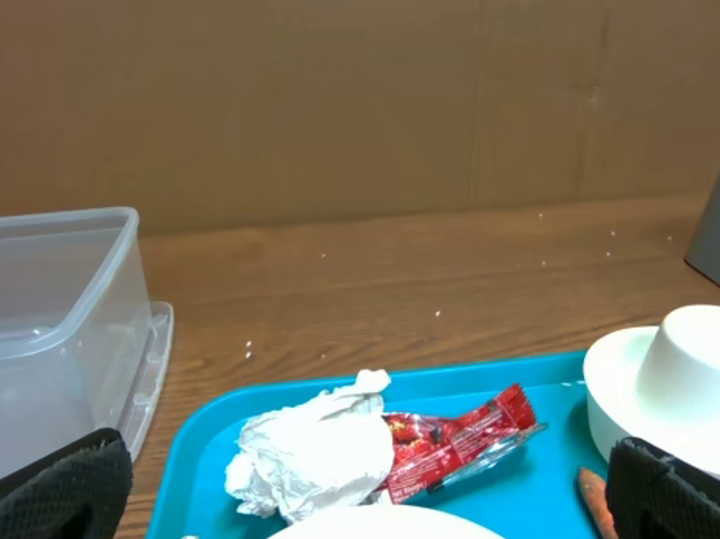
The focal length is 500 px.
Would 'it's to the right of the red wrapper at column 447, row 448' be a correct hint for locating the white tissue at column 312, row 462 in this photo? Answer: no
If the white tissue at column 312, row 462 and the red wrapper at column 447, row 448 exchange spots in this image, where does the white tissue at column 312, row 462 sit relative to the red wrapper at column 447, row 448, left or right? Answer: right
